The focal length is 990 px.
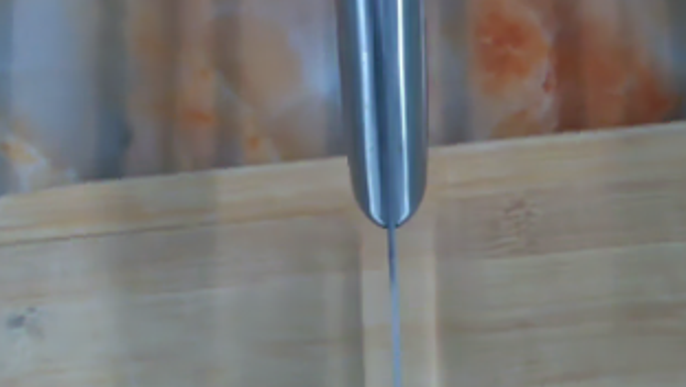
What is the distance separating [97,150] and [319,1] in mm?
94

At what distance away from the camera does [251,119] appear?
0.349 m

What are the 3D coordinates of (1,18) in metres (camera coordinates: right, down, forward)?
(-0.121, -0.062, 0.363)

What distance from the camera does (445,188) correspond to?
1.057 feet

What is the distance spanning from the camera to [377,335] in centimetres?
31.7

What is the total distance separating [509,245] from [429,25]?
0.279 ft

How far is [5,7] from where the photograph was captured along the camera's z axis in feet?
1.193

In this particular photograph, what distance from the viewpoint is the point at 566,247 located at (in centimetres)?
31.5

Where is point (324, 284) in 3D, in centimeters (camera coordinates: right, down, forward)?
(-0.6, 2.9, 32.1)

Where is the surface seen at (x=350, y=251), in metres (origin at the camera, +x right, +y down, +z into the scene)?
(0.003, 0.019, 0.322)

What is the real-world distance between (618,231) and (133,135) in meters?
0.169

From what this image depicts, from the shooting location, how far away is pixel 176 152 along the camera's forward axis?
1.148 feet

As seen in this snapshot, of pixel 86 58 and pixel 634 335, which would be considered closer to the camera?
pixel 634 335

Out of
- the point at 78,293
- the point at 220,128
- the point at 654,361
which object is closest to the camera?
the point at 654,361

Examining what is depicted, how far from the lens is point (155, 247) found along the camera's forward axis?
0.328 m

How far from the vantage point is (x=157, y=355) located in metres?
0.323

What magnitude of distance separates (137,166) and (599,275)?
16.2 cm

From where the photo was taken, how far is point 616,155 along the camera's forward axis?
12.53 inches

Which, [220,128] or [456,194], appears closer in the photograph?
[456,194]

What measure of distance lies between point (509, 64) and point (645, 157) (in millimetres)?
58

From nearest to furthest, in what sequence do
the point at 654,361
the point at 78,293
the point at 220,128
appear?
the point at 654,361
the point at 78,293
the point at 220,128

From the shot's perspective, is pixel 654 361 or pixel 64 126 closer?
pixel 654 361
